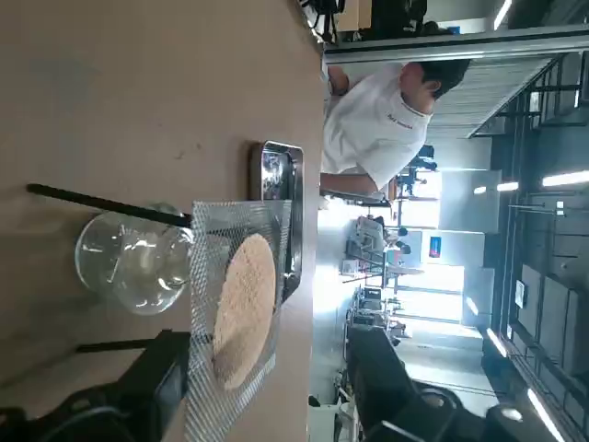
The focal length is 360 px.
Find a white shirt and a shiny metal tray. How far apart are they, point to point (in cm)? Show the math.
White shirt: at (373, 133), depth ≈ 145.0 cm
Shiny metal tray: at (274, 161), depth ≈ 58.2 cm
Offset in the image plane ≈ 43.9 cm
Depth offset = 145.0 - 58.2 = 86.8 cm
Straight-line distance = sqrt(offset in the image plane^2 + depth offset^2) = sqrt(43.9^2 + 86.8^2) = 97.3 cm
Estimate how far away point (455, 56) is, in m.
0.776
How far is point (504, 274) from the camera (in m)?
5.686
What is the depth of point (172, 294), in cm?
24.2
